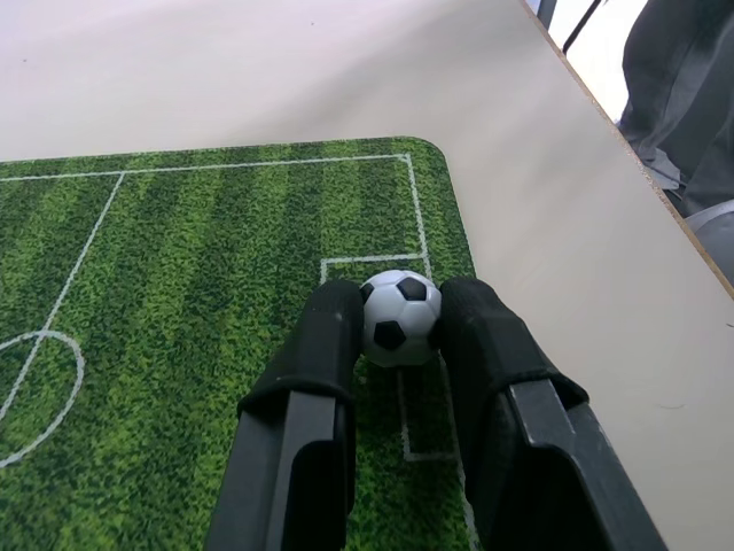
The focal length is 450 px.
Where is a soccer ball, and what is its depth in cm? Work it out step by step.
Location: (398, 318)
Edge pixels: (399, 269), (404, 366)
Apparent size = sqrt((404 - 399)^2 + (366 - 269)^2) = 97 px
Physical size: about 2.1 cm
Depth = focal length * physical size / apparent size = 450 * 2.1 / 97 = 9.7 cm
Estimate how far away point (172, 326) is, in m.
0.126
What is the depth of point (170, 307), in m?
0.130
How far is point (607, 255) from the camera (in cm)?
13.3
